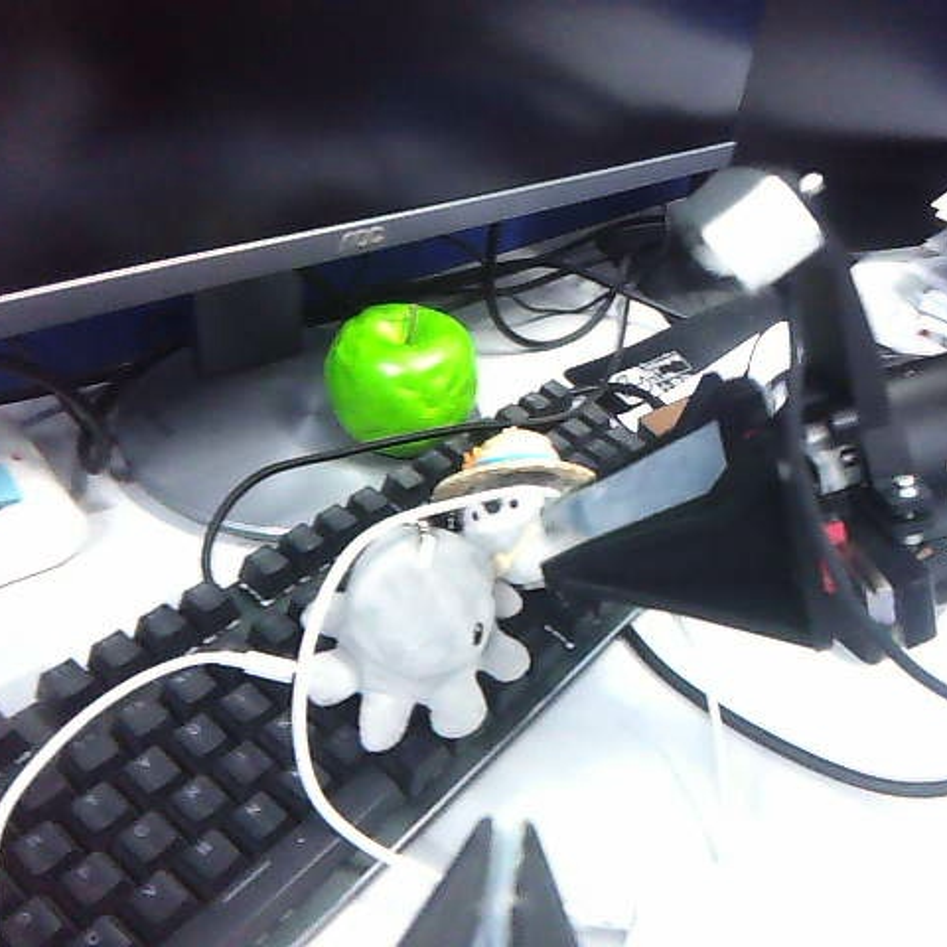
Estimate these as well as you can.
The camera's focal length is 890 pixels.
1. Should the TCP slide left or right to align with the green apple?
left
2. What's the approach-axis offset to the green apple from the fingertips (cm)?
36.1
3. Along the approach direction, how far is the dark wedge past the fingertips (cm)?
17.2
